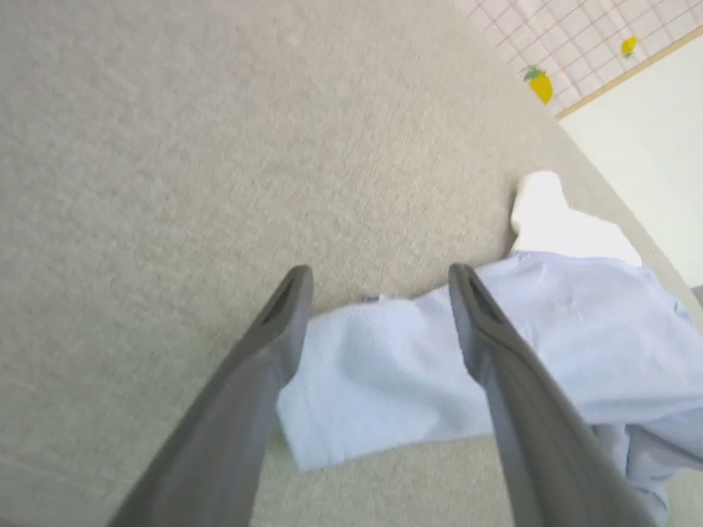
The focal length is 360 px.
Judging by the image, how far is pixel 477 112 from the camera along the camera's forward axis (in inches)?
11.15

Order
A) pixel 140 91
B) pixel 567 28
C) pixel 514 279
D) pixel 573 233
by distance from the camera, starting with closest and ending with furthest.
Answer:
1. pixel 140 91
2. pixel 514 279
3. pixel 573 233
4. pixel 567 28

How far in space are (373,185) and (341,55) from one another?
8.6 cm

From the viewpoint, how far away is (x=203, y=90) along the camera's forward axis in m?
0.161

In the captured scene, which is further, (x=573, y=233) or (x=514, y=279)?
(x=573, y=233)

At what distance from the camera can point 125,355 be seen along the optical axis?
131 mm

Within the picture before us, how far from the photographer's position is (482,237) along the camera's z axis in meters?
0.239

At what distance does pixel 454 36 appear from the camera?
1.007ft

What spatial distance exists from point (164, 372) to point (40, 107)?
0.107 m

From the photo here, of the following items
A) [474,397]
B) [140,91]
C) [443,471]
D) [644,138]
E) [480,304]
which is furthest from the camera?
[644,138]

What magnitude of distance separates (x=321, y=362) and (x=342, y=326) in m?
0.018

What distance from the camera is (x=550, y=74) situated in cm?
81.3

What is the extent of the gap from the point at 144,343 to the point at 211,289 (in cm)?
3.0

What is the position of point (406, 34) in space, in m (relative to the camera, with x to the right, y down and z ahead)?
(0.041, -0.174, 0.259)

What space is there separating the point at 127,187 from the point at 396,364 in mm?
131

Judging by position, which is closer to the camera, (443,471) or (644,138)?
(443,471)

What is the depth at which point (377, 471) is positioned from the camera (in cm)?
17.3

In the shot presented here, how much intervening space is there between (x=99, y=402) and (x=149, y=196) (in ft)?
0.250

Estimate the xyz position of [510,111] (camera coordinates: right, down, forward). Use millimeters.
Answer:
(151, -145, 324)

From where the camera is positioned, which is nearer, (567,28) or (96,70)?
(96,70)

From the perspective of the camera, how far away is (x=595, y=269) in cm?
24.8

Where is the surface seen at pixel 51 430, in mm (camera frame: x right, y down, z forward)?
(-97, 54, 118)

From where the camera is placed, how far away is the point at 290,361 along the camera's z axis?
86 mm
